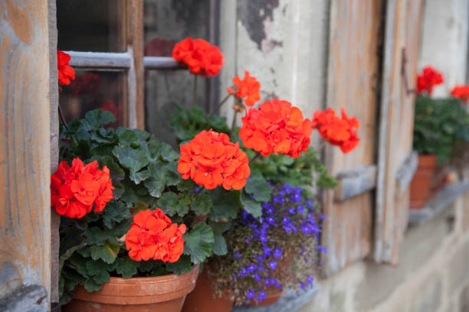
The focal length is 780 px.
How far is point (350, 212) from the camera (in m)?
1.818
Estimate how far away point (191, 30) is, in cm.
160.2
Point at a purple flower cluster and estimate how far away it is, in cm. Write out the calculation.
Position in the image: (273, 235)
Opposite edges: (245, 294), (300, 187)
Size in the image = √((300 − 245)² + (294 − 187)²) = 120 px
Physical size ≈ 21.0 cm
Distance = focal length × physical size ÷ size in the image = 780 × 21.0 ÷ 120 = 136.5 cm
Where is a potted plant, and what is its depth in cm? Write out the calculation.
Position in the image: (272, 216)
Opposite edges: (227, 310), (316, 112)
Size in the image = √((316 − 227)² + (310 − 112)²) = 217 px
Physical size ≈ 38.0 cm
Distance = focal length × physical size ÷ size in the image = 780 × 38.0 ÷ 217 = 136.6 cm
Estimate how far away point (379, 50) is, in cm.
188.3
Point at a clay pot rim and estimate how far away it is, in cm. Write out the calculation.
Position in the image: (140, 284)
Opposite edges: (74, 298), (195, 281)
Size in the image = √((195 − 74)² + (298 − 281)²) = 122 px
Physical size ≈ 17.8 cm
Distance = focal length × physical size ÷ size in the image = 780 × 17.8 ÷ 122 = 113.8 cm
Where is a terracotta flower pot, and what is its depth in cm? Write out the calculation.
Position in the image: (422, 180)
Opposite edges: (414, 208), (430, 154)
Size in the image = √((430 − 414)² + (208 − 154)²) = 56 px
Physical size ≈ 17.5 cm
Distance = focal length × physical size ÷ size in the image = 780 × 17.5 ÷ 56 = 243.8 cm
